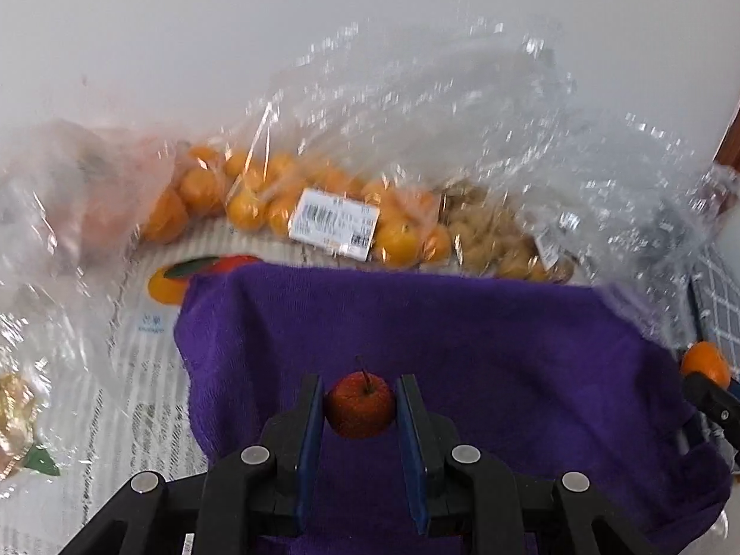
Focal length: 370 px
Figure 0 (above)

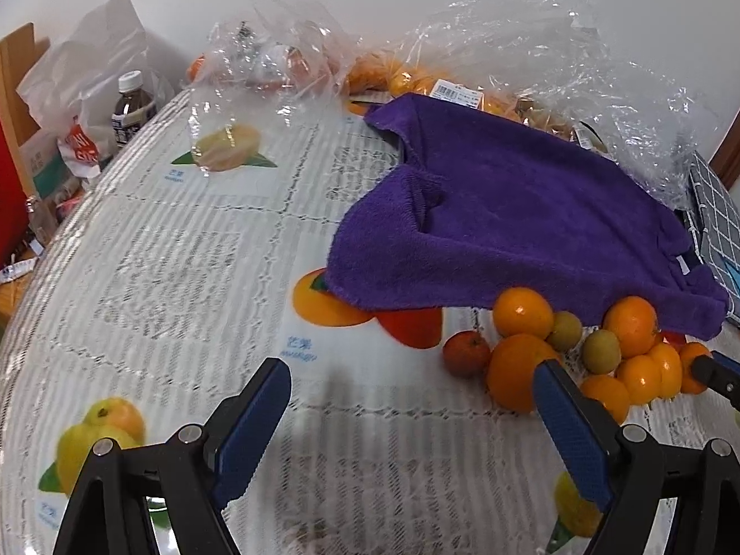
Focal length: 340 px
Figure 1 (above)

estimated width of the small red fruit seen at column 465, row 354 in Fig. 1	2.5 cm
